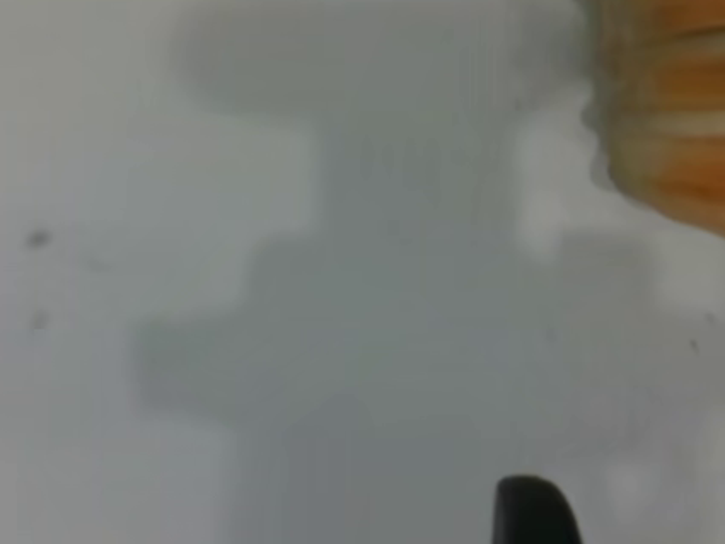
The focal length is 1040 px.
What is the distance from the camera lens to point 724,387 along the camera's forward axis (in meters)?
0.272

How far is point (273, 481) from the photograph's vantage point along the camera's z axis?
275mm

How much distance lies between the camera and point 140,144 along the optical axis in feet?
0.882

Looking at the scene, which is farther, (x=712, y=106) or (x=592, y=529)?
(x=592, y=529)

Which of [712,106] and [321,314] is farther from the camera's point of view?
[321,314]

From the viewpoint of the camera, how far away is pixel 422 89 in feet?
0.876

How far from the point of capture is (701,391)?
272 mm

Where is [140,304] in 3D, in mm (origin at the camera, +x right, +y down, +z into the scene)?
(-58, 8, 272)

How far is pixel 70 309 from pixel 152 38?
73 millimetres

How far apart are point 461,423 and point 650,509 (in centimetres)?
5.5

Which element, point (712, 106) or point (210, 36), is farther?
point (210, 36)

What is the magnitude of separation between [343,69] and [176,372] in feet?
0.294

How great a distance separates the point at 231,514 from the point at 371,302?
2.68 inches

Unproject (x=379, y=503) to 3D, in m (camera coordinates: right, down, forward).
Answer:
(0.005, 0.062, 0.275)

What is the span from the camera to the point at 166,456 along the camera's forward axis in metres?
0.275

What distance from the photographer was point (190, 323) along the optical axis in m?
0.272

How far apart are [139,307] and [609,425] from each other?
0.127m

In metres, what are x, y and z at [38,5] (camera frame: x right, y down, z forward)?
(-0.081, -0.067, 0.267)

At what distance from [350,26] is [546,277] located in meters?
0.081

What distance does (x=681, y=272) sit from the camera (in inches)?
10.61

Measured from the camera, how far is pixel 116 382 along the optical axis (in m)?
0.274
